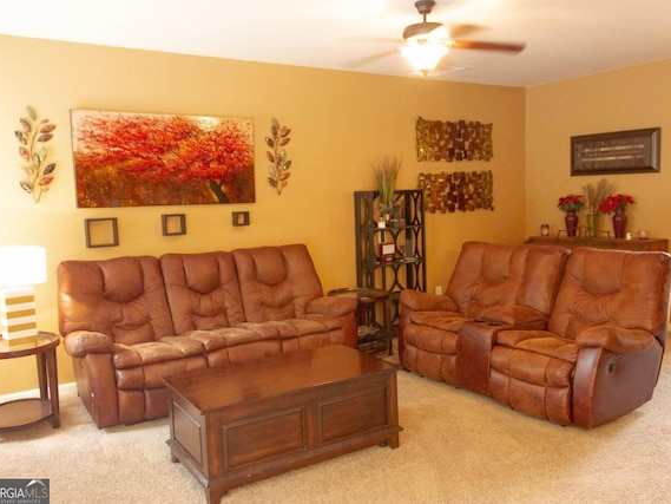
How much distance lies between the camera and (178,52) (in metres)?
4.85

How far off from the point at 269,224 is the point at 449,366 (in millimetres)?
2020

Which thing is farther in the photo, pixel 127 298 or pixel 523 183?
pixel 523 183

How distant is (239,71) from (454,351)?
9.37 feet

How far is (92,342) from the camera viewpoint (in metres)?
3.71

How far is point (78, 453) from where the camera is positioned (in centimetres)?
350

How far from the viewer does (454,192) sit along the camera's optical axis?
644 cm

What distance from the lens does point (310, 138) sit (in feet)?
18.2

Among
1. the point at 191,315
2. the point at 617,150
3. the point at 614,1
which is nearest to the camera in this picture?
the point at 614,1

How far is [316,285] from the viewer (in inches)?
202

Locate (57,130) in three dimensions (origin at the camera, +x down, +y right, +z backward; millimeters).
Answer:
(-864, -1979, -4451)

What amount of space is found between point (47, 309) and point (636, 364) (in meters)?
3.98

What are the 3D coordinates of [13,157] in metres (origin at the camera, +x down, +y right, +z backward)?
(-0.65, -2.21, -4.31)

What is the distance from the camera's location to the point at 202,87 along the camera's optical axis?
16.4 feet

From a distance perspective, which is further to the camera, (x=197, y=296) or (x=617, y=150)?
(x=617, y=150)

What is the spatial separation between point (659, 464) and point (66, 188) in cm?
416

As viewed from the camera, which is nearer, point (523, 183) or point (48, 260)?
point (48, 260)

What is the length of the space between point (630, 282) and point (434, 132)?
112 inches

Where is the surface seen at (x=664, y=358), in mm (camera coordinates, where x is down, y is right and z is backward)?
(858, 2659, -4929)

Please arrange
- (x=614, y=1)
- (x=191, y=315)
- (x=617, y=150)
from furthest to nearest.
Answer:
(x=617, y=150) > (x=191, y=315) > (x=614, y=1)

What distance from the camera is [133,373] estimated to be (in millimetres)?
3805

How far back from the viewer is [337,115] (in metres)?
5.68

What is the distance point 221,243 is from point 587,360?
118 inches
